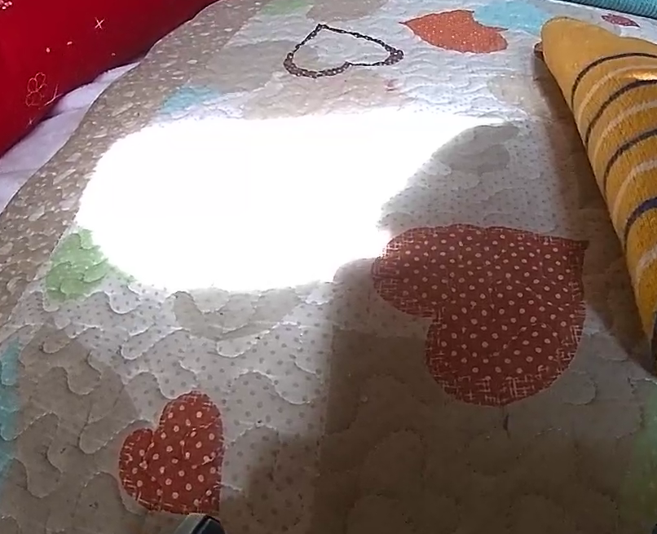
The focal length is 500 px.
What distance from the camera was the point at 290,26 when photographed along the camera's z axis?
1.600 feet

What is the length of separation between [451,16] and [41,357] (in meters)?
0.470

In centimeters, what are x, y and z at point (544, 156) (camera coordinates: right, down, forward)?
(11.5, -6.6, 25.6)

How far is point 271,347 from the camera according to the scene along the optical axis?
18.4 centimetres

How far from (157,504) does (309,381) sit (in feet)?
0.216

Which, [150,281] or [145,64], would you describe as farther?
[145,64]

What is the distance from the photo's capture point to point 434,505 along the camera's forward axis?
128 mm

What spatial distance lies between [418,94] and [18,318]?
28.2 cm

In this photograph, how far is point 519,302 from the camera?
0.180 meters

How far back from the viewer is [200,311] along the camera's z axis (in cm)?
20.5

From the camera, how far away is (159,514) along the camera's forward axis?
0.136 metres

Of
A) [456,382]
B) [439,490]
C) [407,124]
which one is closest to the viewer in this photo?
[439,490]

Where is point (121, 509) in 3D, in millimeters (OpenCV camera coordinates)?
(-71, 72, 138)

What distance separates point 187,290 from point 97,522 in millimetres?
106

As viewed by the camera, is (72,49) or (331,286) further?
(72,49)

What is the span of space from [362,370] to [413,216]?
8.9cm

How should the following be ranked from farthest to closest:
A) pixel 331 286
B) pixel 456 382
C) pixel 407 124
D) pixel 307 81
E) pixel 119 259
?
1. pixel 307 81
2. pixel 407 124
3. pixel 119 259
4. pixel 331 286
5. pixel 456 382

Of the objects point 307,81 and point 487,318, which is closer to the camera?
point 487,318

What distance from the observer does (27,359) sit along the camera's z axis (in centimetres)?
19.8

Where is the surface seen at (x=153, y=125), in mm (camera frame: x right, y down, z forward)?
(-133, -109, 351)

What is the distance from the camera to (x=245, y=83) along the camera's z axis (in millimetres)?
390

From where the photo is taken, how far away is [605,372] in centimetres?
14.9

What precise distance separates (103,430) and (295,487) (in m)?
0.078
